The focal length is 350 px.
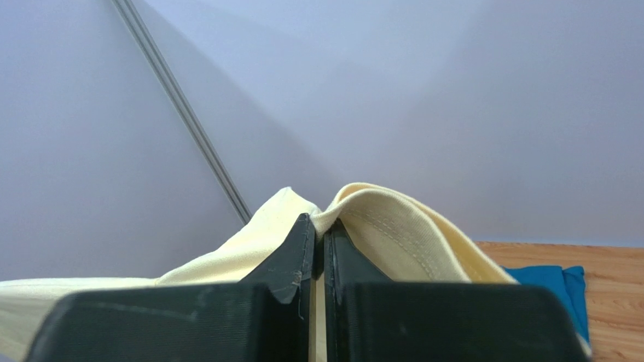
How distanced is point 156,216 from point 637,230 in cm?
118.0

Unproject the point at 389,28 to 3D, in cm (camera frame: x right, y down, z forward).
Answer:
(13.7, -30.9, 71.1)

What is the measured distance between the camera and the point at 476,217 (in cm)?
89.3

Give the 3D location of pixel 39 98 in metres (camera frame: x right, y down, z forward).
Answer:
(-0.630, -0.184, 0.781)

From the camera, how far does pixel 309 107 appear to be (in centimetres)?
90.5

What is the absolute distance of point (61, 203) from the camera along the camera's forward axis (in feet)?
2.64

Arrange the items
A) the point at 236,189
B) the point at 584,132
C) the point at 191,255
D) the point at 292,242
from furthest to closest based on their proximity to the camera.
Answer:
the point at 236,189 → the point at 191,255 → the point at 584,132 → the point at 292,242

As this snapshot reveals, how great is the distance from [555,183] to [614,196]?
0.357ft

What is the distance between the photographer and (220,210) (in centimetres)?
121.3

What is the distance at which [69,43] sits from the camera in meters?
0.84

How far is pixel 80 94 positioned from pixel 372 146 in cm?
72.8

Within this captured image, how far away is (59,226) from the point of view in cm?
80.2

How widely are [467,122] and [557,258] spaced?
38.1cm

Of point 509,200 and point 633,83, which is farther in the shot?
point 509,200

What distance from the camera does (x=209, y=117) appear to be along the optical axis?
107.4 centimetres

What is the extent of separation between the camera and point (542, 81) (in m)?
0.65

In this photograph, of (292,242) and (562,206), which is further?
(562,206)

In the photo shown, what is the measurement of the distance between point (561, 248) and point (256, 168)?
85.3 centimetres

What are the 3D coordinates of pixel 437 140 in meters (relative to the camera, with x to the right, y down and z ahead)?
(0.266, -0.094, 0.812)

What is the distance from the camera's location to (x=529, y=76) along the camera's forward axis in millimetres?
658

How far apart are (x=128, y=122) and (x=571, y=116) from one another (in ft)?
3.41

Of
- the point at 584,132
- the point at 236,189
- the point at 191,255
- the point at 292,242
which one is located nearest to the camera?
the point at 292,242

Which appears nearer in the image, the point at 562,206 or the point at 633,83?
the point at 633,83
